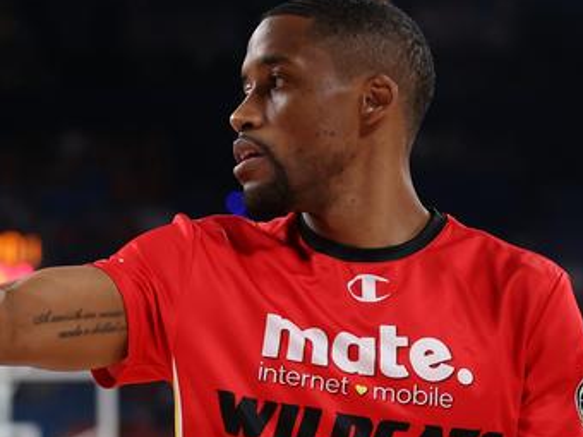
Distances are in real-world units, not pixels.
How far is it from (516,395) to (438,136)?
120 feet

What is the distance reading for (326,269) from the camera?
16.9ft

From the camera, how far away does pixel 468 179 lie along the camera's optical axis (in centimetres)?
4148

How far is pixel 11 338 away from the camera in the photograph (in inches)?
179

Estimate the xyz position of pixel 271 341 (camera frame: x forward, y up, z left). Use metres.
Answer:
(4.96, -0.22, 0.04)

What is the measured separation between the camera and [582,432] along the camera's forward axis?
495 centimetres

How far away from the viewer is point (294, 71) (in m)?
5.01

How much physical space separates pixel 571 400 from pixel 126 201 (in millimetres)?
36350

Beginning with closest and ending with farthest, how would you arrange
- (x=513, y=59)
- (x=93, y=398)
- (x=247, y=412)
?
(x=247, y=412), (x=93, y=398), (x=513, y=59)

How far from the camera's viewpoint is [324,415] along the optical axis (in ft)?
16.0

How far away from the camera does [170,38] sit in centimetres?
4156

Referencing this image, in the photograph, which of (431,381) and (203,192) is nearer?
(431,381)

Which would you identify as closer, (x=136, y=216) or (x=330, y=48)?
(x=330, y=48)

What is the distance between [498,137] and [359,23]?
36104 mm

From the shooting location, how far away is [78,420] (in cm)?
3271

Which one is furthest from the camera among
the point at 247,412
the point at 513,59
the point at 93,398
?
the point at 513,59

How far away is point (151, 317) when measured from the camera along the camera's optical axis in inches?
195

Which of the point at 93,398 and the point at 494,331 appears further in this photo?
the point at 93,398

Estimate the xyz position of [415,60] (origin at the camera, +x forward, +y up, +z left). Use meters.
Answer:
(5.34, 0.30, -0.24)

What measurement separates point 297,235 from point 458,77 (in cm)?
3483

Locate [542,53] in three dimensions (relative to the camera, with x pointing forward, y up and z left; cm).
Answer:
(3941, 232, -354)

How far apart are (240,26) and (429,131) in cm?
326

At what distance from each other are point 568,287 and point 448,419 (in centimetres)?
42
